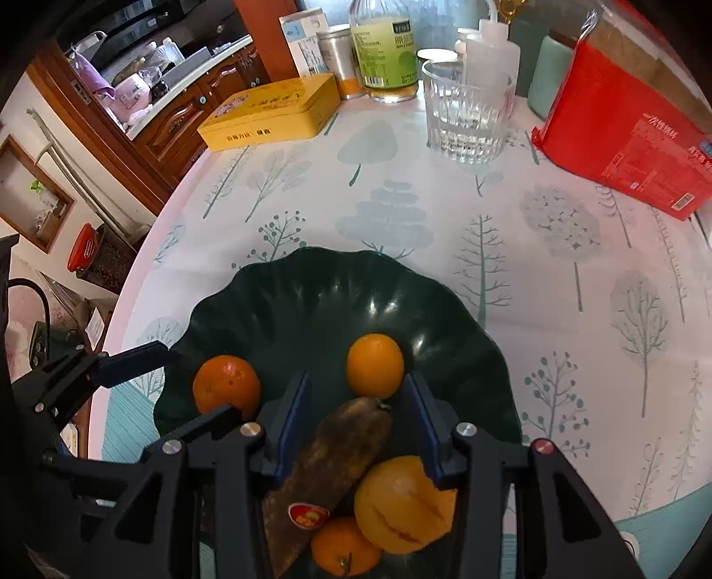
**Question:** Now determine: the point at (458, 437) or the point at (416, 88), which is farther from the camera? Return JSON.
**Answer:** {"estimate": "point at (416, 88)"}

